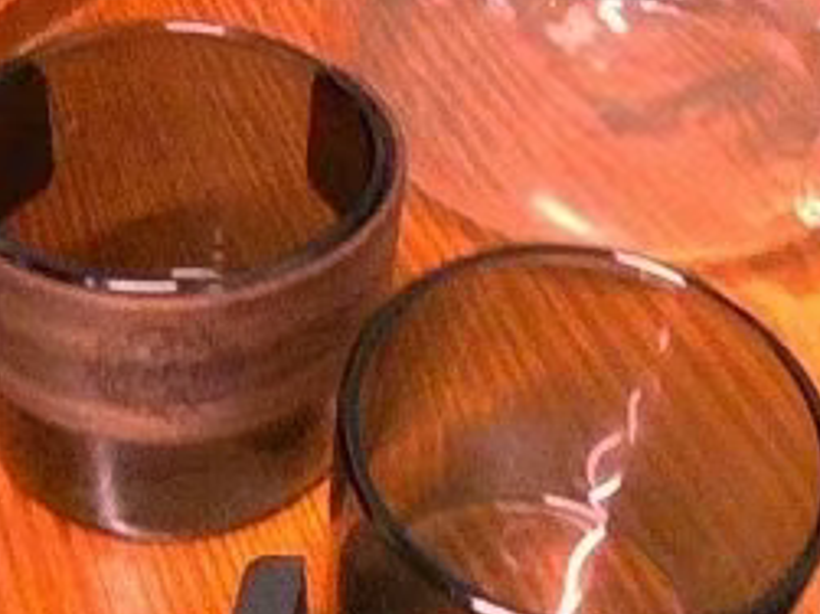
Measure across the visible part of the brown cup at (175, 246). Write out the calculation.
Actual span ≈ 8.5 cm
Opposite edges: (141, 26), (220, 526)
Span in pixels = √((220 − 141)² + (526 − 26)²) = 506 px
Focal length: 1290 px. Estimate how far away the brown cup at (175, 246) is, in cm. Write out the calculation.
Distance = focal length × actual span / span in pixels = 1290 × 8.5 / 506 = 21.7 cm
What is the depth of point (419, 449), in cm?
20.0
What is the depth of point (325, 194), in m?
0.229
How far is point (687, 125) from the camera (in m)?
0.246
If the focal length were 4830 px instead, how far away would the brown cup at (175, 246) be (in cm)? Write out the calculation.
Distance = focal length × actual span / span in pixels = 4830 × 8.5 / 506 = 81.1 cm
